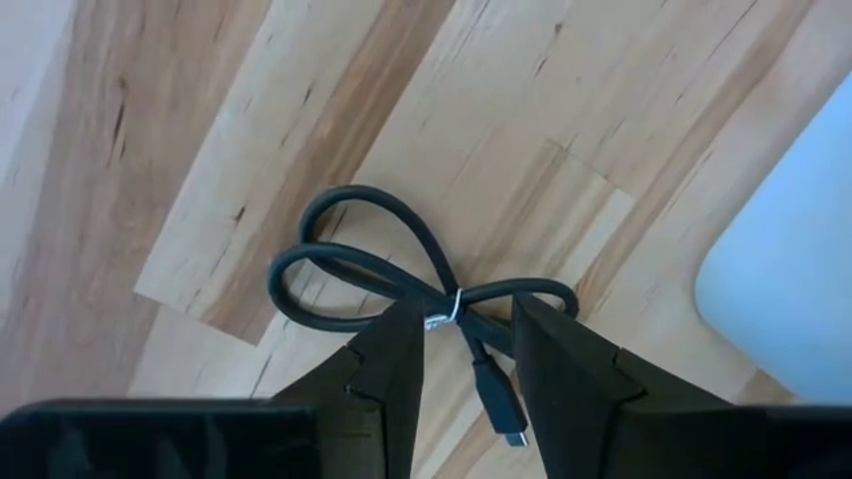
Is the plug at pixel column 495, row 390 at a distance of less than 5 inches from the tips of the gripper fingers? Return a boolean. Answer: true
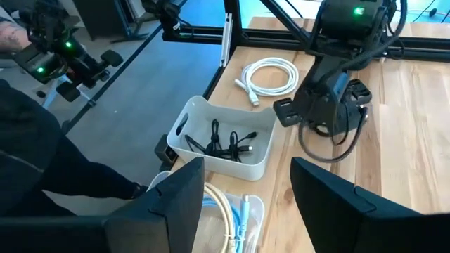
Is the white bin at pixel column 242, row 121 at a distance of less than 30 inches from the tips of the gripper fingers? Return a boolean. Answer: true
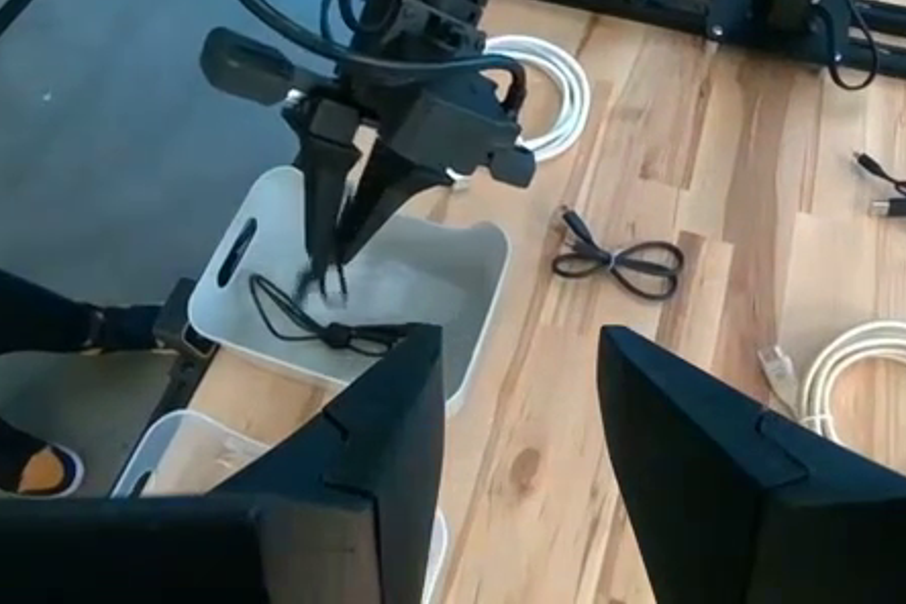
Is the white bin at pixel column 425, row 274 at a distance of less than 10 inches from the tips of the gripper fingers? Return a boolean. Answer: false
